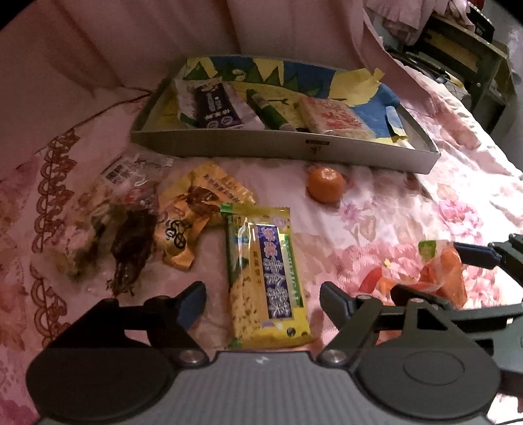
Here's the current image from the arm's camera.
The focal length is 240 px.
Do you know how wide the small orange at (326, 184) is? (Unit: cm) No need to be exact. 3 centimetres
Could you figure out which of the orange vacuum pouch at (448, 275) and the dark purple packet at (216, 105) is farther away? The dark purple packet
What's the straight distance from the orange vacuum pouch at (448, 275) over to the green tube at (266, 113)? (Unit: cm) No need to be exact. 25 centimetres
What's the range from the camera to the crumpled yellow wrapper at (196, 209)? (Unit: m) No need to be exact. 0.19 metres
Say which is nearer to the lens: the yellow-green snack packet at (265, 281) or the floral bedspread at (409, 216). The yellow-green snack packet
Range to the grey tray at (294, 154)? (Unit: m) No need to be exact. 0.23 metres
